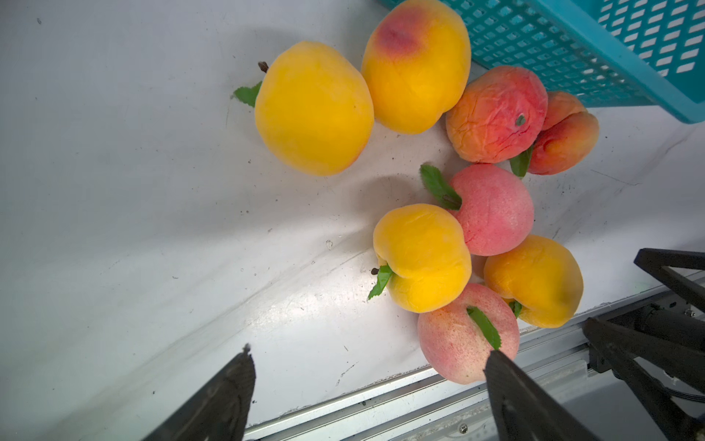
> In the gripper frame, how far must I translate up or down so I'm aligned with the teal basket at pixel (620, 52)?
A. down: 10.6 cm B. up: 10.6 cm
B. up: 10.6 cm
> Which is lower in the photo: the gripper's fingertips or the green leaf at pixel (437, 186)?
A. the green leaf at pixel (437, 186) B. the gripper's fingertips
B. the gripper's fingertips
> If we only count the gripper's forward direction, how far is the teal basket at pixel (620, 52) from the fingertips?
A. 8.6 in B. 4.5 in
B. 4.5 in
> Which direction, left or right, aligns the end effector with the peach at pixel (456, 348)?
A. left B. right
B. right
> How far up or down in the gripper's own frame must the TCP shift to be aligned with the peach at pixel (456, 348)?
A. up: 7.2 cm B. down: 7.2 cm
B. down: 7.2 cm
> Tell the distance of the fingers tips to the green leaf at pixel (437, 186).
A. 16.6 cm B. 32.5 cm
A. 16.6 cm
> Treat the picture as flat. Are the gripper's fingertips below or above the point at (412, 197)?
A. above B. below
B. below
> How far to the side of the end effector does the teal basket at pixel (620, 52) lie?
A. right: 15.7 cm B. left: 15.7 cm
A. right: 15.7 cm
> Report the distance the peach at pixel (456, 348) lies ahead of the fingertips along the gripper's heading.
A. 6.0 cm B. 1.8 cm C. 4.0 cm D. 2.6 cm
A. 6.0 cm
